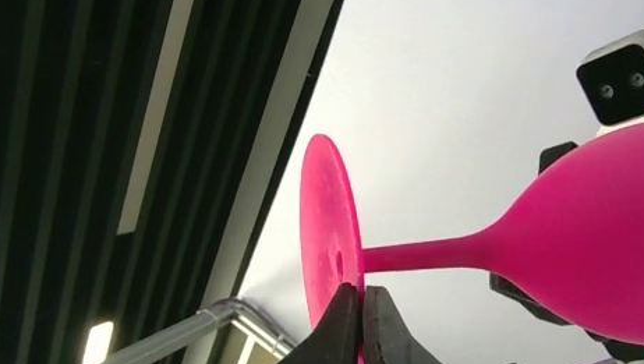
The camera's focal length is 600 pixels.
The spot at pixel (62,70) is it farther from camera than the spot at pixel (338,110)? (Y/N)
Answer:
Y
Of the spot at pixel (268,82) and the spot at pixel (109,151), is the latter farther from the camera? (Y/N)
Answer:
N
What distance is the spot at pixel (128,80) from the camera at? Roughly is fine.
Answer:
2.2 m
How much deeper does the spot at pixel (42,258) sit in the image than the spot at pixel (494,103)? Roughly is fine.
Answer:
1.4 m
